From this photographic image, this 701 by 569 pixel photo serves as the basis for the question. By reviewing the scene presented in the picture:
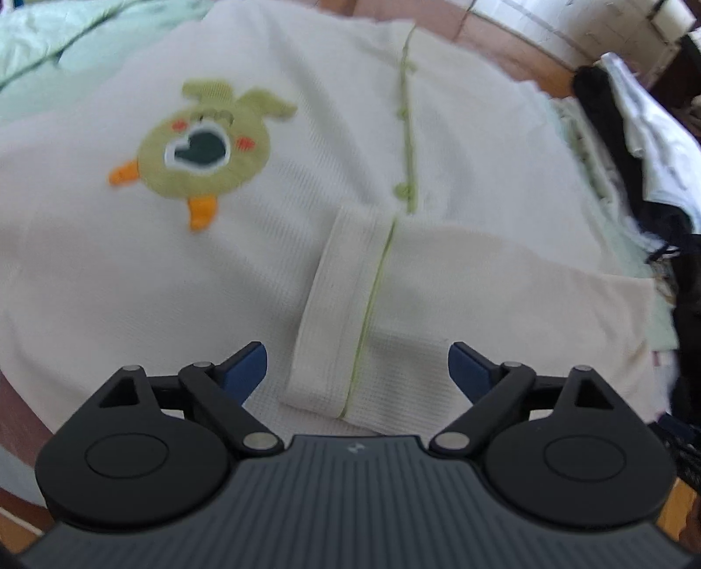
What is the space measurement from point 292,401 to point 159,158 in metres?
0.175

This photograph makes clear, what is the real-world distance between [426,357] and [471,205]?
138mm

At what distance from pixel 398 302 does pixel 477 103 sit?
0.314 meters

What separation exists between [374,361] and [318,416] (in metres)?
0.041

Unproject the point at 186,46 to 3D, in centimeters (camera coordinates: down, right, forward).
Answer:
(-24.7, -17.9, 24.5)

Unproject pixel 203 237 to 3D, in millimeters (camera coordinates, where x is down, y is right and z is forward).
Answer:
(-23, -85, 168)

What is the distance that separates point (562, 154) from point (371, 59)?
29.6cm

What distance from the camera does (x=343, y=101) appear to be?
26.1 centimetres

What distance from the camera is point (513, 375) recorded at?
91 mm

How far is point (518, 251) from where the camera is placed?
9.03 inches

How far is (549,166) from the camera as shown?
340mm

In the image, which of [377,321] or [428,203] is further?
[428,203]

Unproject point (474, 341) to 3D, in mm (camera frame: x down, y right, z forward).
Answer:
(38, 73, 188)

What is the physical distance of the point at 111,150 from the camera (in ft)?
0.552

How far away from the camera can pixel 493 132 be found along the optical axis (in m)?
0.325

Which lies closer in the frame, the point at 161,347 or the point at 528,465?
the point at 528,465

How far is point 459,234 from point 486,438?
0.559 ft

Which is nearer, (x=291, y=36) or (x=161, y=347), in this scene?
(x=161, y=347)

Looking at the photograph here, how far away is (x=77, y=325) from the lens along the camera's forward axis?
0.127 meters

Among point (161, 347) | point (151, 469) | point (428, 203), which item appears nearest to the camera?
point (151, 469)

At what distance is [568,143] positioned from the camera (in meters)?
0.413

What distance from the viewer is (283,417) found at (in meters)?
0.143

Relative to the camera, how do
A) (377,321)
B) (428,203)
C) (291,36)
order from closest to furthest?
(377,321), (428,203), (291,36)
